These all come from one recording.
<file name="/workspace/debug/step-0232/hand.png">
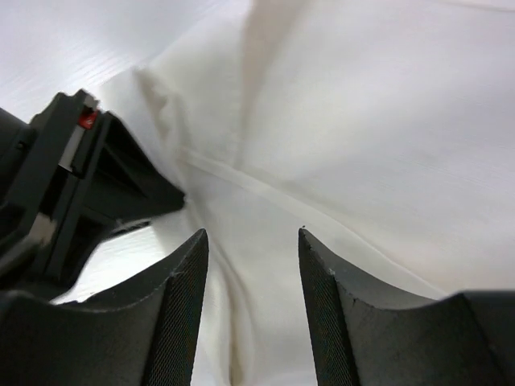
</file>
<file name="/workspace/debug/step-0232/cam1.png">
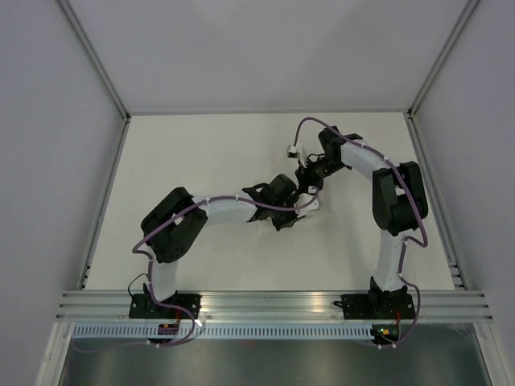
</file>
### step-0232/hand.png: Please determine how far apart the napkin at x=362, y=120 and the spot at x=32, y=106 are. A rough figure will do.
Approximately 30cm

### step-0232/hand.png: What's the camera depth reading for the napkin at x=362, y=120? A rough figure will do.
Approximately 17cm

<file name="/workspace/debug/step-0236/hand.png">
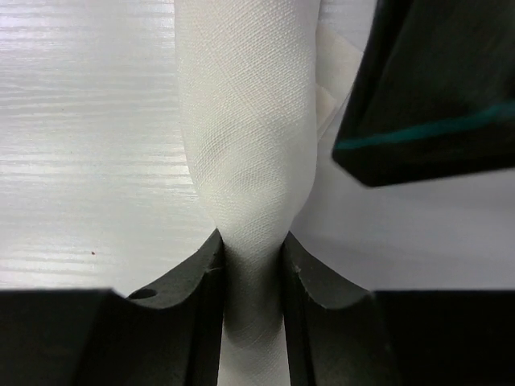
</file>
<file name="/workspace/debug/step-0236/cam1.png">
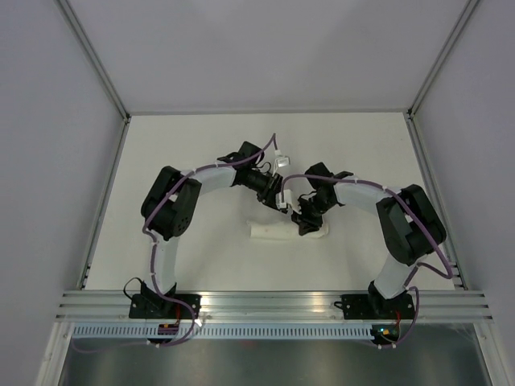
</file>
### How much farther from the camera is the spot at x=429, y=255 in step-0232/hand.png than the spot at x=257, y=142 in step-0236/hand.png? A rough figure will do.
5cm

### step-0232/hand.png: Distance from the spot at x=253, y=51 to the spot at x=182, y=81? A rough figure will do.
Approximately 6cm

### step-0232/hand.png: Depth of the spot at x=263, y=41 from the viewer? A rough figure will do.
Approximately 19cm

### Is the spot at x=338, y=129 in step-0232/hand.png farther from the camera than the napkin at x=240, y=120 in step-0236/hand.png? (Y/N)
Y

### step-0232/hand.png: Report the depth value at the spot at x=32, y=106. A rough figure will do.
Approximately 29cm

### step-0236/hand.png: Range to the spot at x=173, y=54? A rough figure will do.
Approximately 14cm

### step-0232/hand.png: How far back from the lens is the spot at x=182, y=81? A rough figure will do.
Approximately 22cm

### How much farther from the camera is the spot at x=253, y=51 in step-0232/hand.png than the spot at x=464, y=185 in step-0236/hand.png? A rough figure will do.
6cm

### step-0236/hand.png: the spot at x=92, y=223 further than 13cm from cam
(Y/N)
Y

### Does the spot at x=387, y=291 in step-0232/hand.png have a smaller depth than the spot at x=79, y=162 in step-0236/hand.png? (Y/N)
Y

